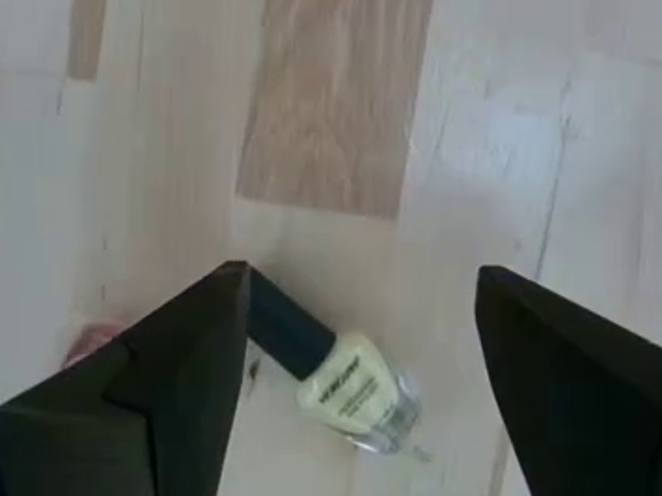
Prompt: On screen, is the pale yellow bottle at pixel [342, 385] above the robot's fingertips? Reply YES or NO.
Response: NO

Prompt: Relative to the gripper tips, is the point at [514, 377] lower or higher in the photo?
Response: lower

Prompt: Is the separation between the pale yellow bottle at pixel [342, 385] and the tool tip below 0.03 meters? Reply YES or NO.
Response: NO

